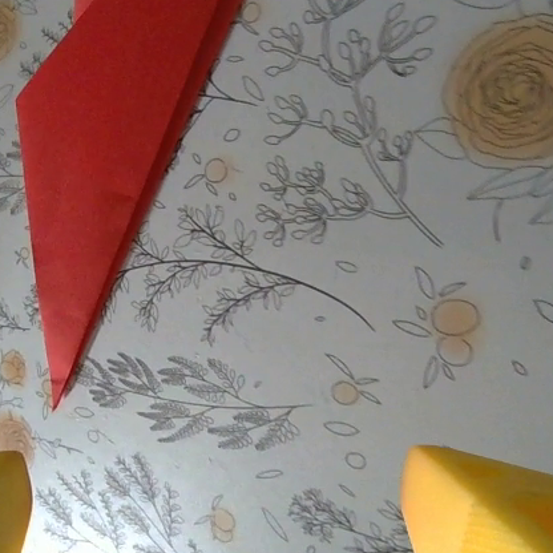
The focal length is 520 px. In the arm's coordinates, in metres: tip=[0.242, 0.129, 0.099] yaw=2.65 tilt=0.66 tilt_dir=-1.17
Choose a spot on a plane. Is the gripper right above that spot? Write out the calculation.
Plane: at (112, 144)
Going straight down, the gripper lands at: (354, 374)
Gap right in the image: about -0.094 m
Gap up in the image: about 0.085 m
Image right, in the arm's axes = (cos(yaw), sin(yaw)) = (cos(2.65), sin(2.65)) = (-0.882, 0.472)
Image up, in the arm's axes = (-sin(yaw), cos(yaw)) = (-0.472, -0.882)
Move = gap right * image right + gap up * image up = -0.094 * (-0.882, 0.472) + 0.085 * (-0.472, -0.882) = (0.043, -0.119) m
Target = tip + move = (0.242, 0.129) + (0.043, -0.119) = (0.285, 0.010) m
Length of the move = sqrt(0.043^2 + (-0.119)^2) = 0.127 m
Lined up (within 0.02 m)? 0.127 >= 0.02, so no
